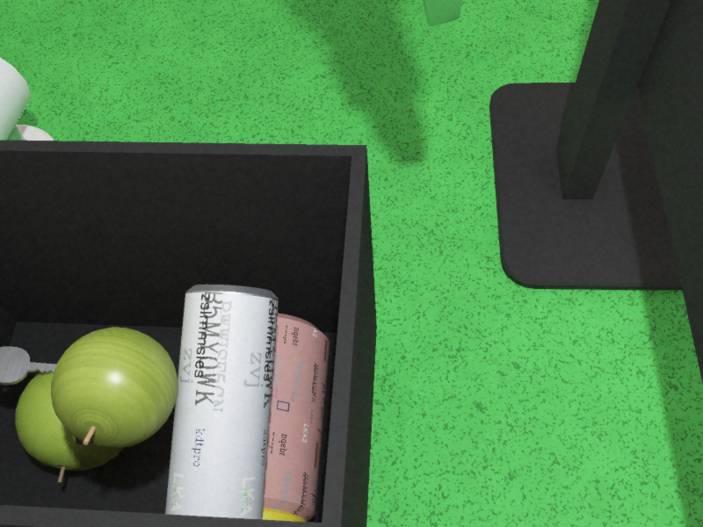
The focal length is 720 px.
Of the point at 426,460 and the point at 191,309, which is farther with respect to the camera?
the point at 426,460

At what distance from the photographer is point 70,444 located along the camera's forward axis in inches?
18.35

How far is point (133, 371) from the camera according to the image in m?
0.365

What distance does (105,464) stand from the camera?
52.3 cm

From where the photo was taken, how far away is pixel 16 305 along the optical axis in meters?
0.561

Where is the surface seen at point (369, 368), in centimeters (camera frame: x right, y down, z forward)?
(1.2, 6.9, 47.3)

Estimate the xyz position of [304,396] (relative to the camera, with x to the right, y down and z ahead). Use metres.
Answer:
(-0.031, 0.087, 0.471)

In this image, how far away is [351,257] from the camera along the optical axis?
0.347m

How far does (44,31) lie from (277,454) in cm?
56.7

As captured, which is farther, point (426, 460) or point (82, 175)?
point (426, 460)

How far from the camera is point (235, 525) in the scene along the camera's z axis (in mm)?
286

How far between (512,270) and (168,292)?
0.268 metres

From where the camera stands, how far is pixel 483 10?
751mm

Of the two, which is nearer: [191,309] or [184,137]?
[191,309]

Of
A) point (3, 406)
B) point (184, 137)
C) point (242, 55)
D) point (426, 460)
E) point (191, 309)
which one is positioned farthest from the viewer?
point (242, 55)

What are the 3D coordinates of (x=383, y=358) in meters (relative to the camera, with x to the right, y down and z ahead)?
(0.025, 0.073, 0.556)

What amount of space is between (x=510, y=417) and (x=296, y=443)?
16.8 cm

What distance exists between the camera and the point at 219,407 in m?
0.383

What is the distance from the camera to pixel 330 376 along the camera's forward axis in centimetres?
54.8

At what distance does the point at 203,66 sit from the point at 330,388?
374 mm

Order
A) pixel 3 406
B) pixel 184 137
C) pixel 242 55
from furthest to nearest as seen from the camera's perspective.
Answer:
1. pixel 242 55
2. pixel 184 137
3. pixel 3 406

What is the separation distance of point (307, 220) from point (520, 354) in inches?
8.59

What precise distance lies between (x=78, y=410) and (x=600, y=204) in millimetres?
442
